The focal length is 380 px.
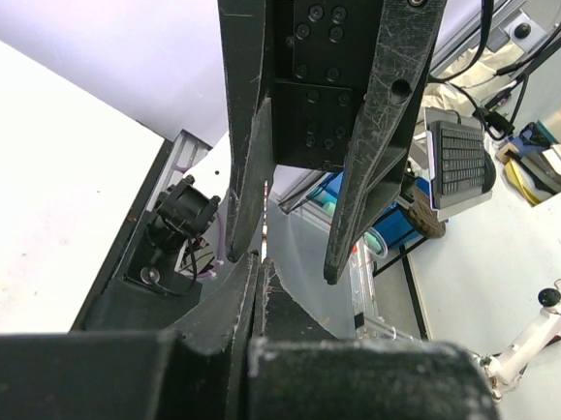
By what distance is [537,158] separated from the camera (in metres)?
2.492

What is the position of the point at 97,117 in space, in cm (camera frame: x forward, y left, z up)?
(70.9, 34.4, 17.4)

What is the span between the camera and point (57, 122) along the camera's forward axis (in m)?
0.644

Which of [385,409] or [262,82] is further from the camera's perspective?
[262,82]

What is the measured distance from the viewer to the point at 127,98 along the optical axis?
2.597ft

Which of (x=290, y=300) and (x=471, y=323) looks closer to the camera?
(x=290, y=300)

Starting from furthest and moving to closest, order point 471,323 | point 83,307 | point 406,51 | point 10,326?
point 471,323 → point 83,307 → point 10,326 → point 406,51

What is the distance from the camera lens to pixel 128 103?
0.800 m

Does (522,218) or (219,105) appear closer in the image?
(219,105)

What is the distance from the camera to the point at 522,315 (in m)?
2.067

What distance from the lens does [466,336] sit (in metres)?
2.260

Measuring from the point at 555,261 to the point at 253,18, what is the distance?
2.473 meters

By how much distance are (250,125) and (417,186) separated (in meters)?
1.578

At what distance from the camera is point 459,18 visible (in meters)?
0.646

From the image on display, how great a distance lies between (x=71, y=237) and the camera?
0.540 metres

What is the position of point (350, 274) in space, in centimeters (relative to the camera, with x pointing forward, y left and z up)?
(94.1, -17.2, -15.9)

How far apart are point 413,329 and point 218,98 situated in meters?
2.203

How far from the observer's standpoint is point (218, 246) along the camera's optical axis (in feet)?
2.356

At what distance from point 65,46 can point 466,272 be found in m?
2.472

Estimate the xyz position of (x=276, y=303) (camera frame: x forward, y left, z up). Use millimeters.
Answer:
(94, 1, -23)

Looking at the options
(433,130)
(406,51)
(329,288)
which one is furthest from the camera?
(329,288)

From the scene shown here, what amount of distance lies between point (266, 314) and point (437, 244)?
2884 millimetres

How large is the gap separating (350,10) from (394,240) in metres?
2.222
